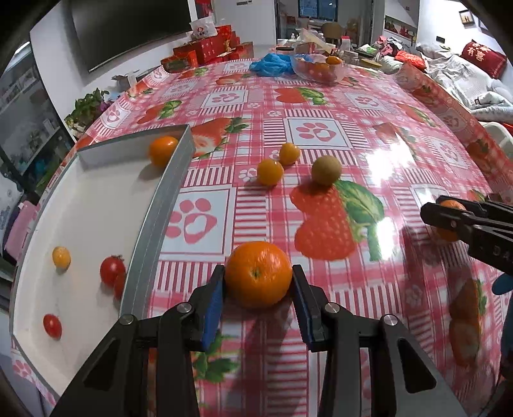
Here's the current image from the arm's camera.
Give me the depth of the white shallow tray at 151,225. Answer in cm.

Somewhere near 12.7 centimeters.

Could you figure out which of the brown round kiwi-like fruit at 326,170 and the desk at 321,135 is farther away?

That's the desk.

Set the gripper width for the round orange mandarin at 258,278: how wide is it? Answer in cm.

I'd estimate 3.8 centimeters.

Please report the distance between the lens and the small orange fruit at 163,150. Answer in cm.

Maybe 17.3 centimeters.

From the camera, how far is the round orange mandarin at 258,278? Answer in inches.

The depth is 4.0 inches.

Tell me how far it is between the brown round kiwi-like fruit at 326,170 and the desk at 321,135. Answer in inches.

Best guess: 3.3 inches.

